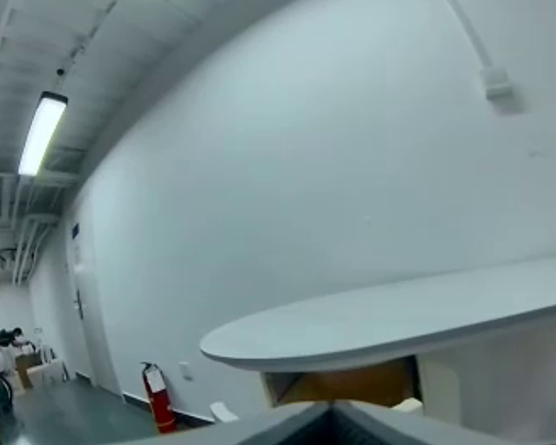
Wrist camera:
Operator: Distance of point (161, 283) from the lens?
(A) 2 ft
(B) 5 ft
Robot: B
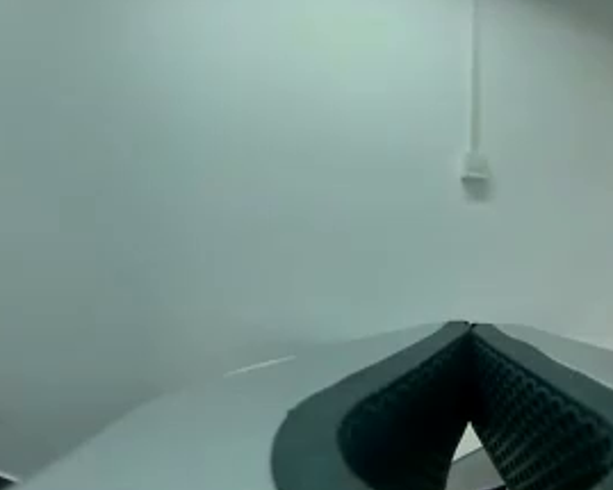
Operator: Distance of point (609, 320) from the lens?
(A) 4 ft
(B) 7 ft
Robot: A
